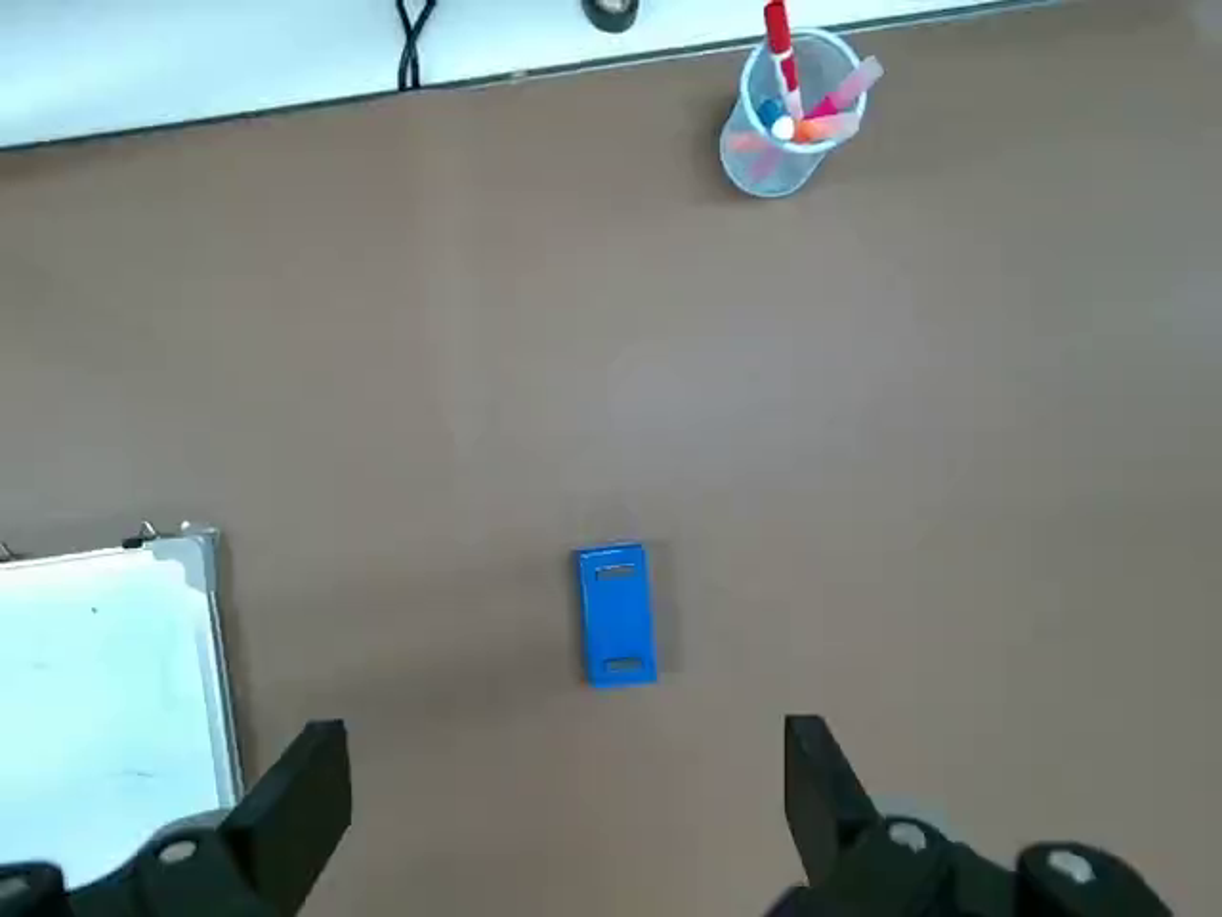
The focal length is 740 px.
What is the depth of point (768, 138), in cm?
51.8
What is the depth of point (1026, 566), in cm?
61.2
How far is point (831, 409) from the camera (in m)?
0.610
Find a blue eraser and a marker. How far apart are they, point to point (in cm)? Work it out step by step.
Blue eraser: pixel (613, 574), depth ≈ 57.0 cm
Marker: pixel (791, 94), depth ≈ 53.0 cm
Gap across the image ≈ 37.4 cm
Depth gap = 57.0 - 53.0 = 4.0 cm
Distance = √(gap across the image² + depth gap²) = √(37.4² + 4.0²) = 37.6 cm
